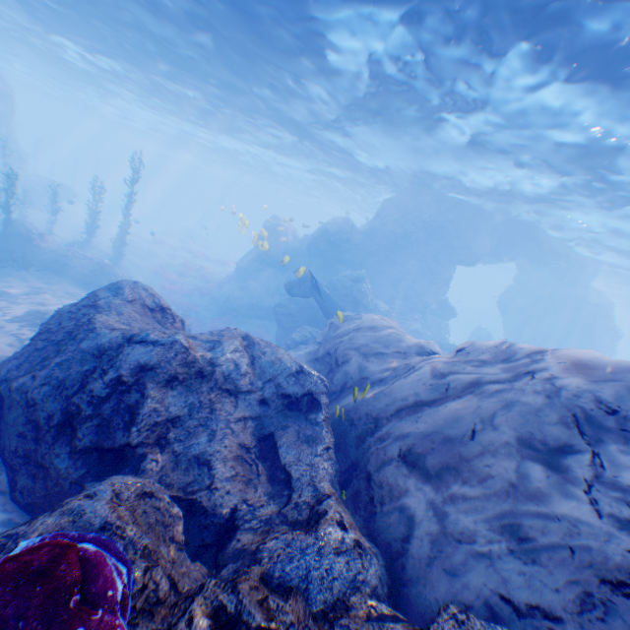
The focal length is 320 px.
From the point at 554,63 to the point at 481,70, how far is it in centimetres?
203

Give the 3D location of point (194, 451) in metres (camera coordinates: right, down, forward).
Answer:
(-1.63, 1.84, 4.25)

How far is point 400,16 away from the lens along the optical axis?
918 centimetres

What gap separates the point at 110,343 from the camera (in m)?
4.71

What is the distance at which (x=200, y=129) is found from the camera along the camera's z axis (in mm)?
32500

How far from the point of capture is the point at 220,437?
14.8ft

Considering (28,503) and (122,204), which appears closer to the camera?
(28,503)

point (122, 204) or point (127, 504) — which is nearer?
point (127, 504)

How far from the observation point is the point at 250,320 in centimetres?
2373

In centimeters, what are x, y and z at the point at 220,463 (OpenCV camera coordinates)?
(-128, 199, 423)

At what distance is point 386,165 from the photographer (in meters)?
23.0

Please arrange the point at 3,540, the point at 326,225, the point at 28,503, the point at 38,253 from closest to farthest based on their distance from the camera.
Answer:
the point at 3,540
the point at 28,503
the point at 38,253
the point at 326,225

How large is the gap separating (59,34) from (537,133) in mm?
28427

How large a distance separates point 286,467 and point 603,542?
11.3 ft

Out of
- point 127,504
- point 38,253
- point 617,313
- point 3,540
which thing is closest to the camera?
point 3,540

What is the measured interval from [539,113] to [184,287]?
2387 centimetres

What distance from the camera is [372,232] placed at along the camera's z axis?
82.9 feet

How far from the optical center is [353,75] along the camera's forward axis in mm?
13008

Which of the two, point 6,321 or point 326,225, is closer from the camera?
point 6,321

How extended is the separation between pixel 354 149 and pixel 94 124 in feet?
207

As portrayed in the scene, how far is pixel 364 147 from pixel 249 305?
1358 centimetres

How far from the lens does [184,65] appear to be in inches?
709

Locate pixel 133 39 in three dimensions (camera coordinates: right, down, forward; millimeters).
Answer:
(-9829, -14889, 17047)
